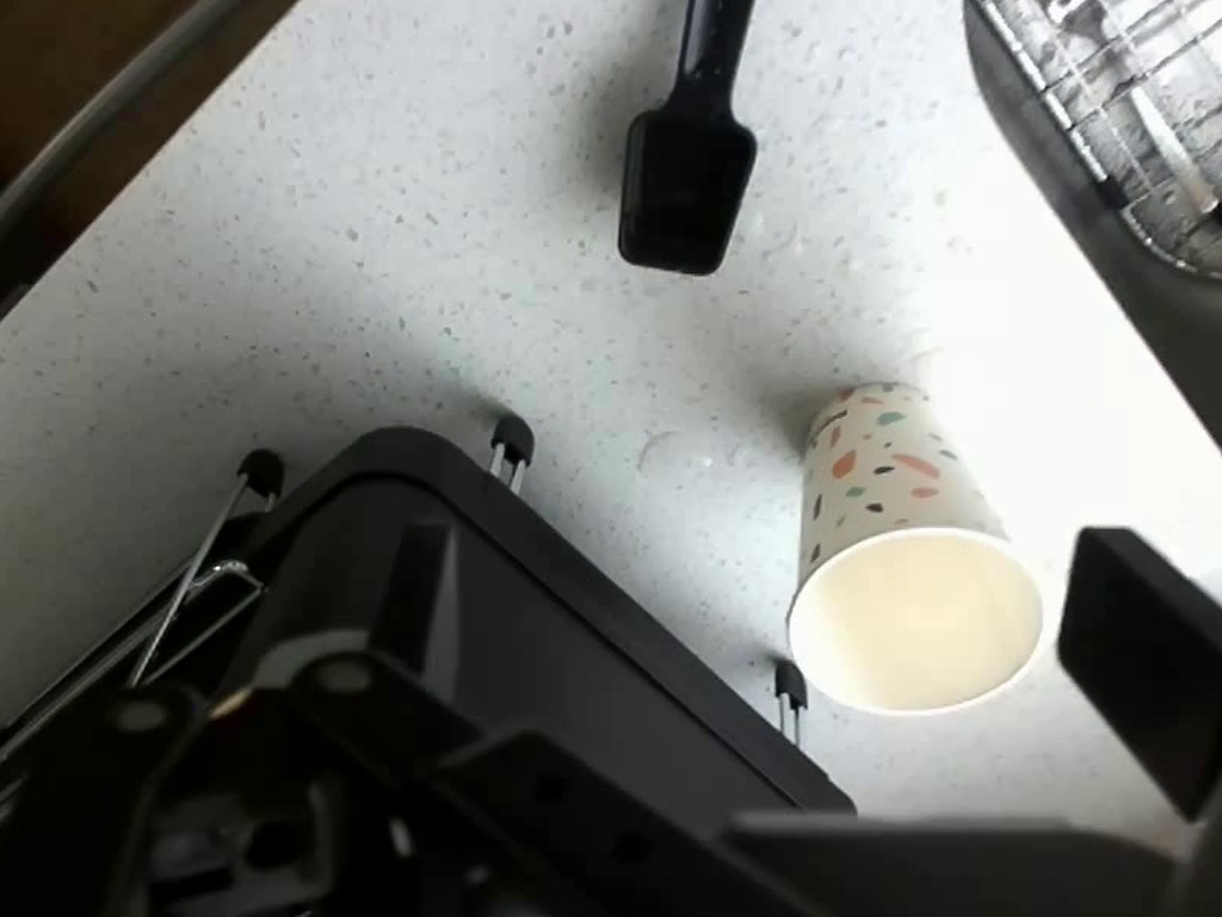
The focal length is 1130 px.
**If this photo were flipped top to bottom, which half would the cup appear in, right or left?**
right

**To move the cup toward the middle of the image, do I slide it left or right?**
left

